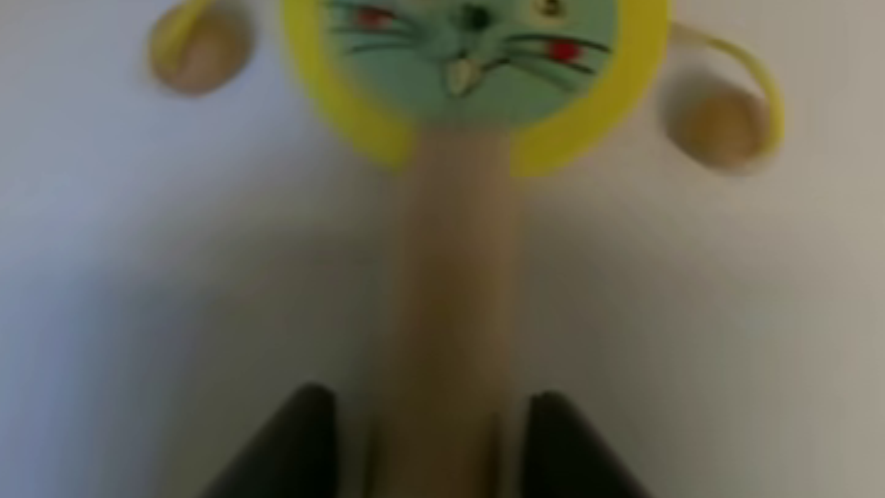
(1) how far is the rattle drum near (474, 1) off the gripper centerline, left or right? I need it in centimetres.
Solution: right: 0.5 centimetres
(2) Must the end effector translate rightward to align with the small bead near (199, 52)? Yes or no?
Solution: no
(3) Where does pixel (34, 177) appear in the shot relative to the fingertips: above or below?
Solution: above
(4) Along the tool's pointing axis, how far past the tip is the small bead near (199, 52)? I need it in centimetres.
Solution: about 2.6 centimetres
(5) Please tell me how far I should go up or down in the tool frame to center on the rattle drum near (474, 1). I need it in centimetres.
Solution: up: 4.1 centimetres
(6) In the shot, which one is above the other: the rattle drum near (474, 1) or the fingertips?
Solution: the rattle drum near (474, 1)
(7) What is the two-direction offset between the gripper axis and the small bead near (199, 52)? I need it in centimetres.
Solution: left: 3.1 centimetres, then up: 3.6 centimetres
